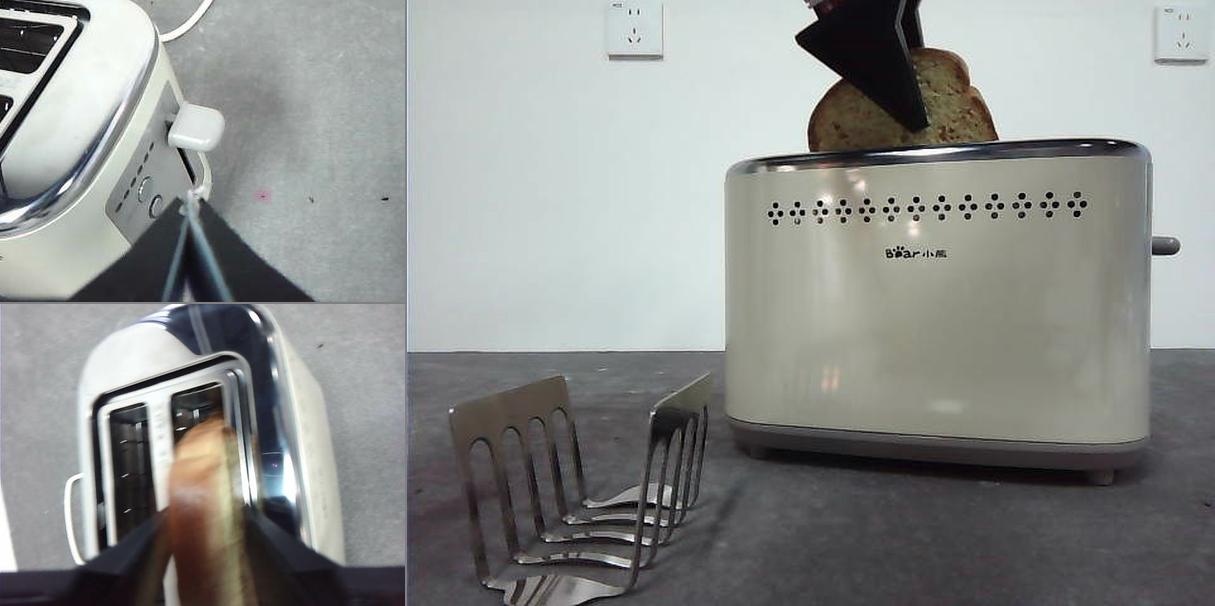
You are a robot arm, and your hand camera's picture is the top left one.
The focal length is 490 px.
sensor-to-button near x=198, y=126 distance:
281 millimetres
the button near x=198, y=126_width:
28 millimetres
